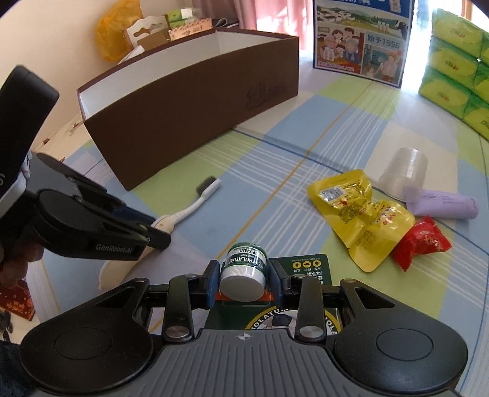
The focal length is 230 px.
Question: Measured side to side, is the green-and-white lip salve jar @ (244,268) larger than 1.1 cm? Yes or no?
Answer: yes

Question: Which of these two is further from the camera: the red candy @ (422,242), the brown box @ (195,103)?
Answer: the brown box

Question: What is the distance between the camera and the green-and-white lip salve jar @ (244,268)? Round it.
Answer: 11 cm

